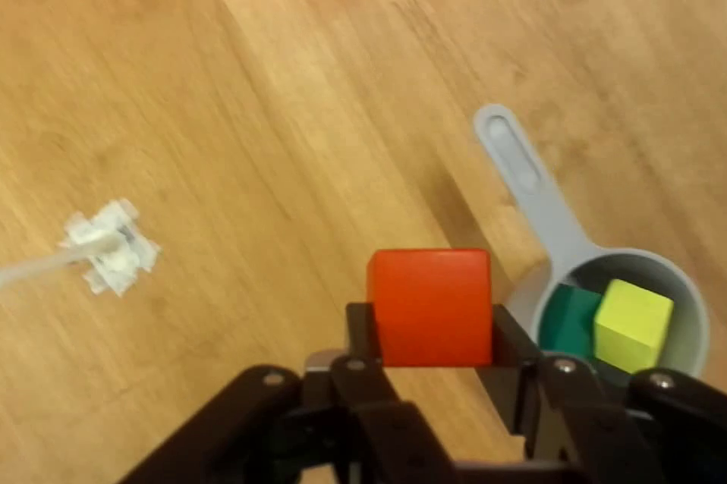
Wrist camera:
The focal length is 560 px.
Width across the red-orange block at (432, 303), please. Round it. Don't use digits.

Three centimetres.

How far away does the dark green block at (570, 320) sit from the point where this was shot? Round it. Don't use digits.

Twenty-eight centimetres.

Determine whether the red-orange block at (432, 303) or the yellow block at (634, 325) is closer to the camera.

The red-orange block.

